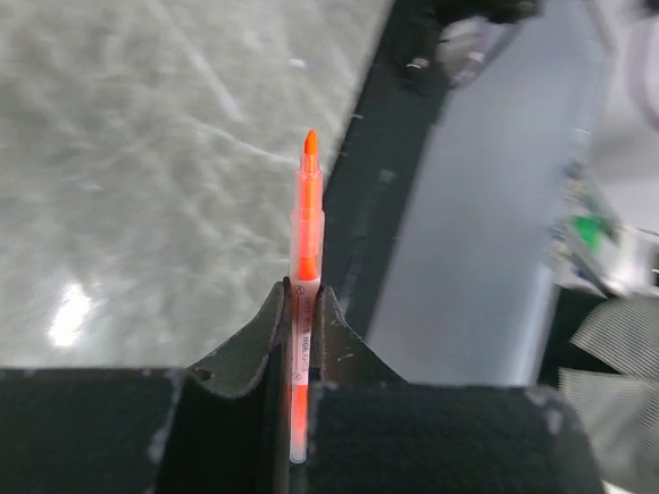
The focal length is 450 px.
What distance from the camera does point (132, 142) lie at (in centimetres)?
30.8

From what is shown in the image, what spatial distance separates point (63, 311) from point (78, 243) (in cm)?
4.6

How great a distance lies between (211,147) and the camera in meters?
0.347

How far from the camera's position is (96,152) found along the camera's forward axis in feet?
0.963

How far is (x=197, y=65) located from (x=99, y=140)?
0.094m

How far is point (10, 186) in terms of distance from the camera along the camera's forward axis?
264mm

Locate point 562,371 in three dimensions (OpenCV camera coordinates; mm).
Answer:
(539, 289, 1027)

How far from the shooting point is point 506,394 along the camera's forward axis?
33mm

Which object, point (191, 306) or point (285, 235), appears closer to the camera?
point (191, 306)

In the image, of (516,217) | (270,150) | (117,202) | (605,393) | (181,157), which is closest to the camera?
(117,202)

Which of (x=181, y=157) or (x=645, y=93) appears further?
(x=645, y=93)

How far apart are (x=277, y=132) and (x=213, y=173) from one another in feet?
0.237

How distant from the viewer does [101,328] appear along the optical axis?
0.307 meters

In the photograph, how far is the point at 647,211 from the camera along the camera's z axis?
152.4 centimetres

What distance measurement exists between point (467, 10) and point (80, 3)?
36.8 centimetres

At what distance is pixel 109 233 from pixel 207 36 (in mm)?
165

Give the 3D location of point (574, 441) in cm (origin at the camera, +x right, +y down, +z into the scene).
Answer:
(1.7, 1.4, 3.1)

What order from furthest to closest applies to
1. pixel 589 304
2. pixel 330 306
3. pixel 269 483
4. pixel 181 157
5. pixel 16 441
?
pixel 589 304
pixel 181 157
pixel 330 306
pixel 269 483
pixel 16 441

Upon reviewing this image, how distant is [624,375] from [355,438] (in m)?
1.137

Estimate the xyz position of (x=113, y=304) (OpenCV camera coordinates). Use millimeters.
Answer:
(-152, 41, 310)

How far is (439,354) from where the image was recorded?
0.582m

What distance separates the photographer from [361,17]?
1.438 ft
